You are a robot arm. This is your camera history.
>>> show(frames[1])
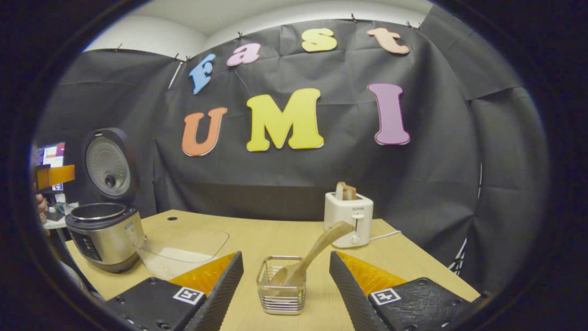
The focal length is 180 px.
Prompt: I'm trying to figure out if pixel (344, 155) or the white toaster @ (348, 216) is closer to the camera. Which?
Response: The white toaster @ (348, 216)

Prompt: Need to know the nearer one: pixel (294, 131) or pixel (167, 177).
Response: Pixel (294, 131)

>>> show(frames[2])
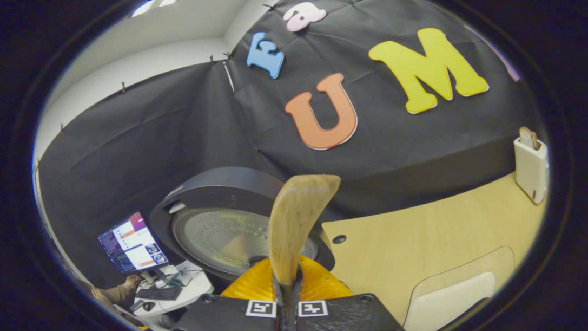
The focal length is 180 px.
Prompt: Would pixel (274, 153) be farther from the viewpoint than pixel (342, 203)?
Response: Yes

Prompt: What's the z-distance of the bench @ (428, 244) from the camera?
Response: Roughly 32.4 centimetres

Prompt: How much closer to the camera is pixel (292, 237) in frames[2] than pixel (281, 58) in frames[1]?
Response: 74.8 centimetres

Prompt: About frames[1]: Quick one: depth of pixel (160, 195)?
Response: Roughly 95.0 centimetres

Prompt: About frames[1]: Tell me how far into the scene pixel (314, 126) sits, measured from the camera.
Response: Roughly 74.0 centimetres

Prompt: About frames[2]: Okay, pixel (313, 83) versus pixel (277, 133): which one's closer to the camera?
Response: Pixel (313, 83)

